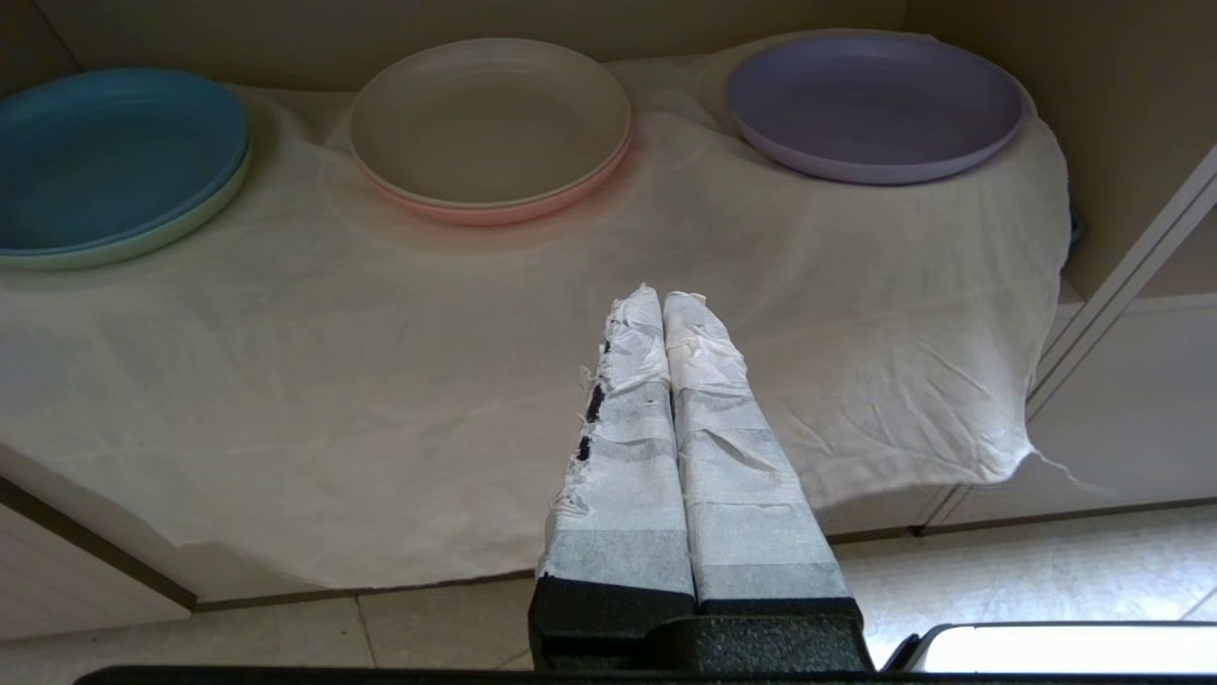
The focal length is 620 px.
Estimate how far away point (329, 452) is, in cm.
37.8
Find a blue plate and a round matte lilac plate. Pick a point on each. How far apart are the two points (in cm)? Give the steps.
Blue plate: pixel (125, 139), depth ~ 46.5 cm
Round matte lilac plate: pixel (868, 107), depth ~ 47.3 cm
Offset in the image plane ~ 56.7 cm
Depth offset = 47.3 - 46.5 = 0.8 cm
Distance = sqrt(offset in the image plane**2 + depth offset**2) = sqrt(56.7**2 + 0.8**2) = 56.7 cm
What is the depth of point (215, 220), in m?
0.422
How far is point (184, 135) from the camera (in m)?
0.464
